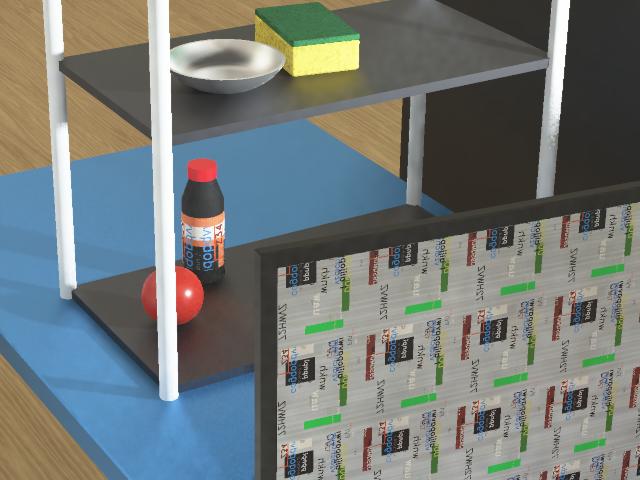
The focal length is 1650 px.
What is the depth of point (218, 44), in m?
1.58
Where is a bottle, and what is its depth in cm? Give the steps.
Position in the image: (203, 222)
Opposite edges: (201, 159), (204, 282)
Apparent size = √((204 - 201)² + (282 - 159)²) = 123 px
Physical size ≈ 13.0 cm
Depth = focal length · physical size / apparent size = 1650 · 13.0 / 123 = 174.4 cm
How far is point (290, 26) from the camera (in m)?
1.59
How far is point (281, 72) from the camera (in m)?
1.58
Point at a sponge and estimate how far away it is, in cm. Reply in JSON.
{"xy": [308, 38], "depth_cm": 155.8}
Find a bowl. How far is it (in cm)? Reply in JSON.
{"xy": [225, 64], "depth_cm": 157.6}
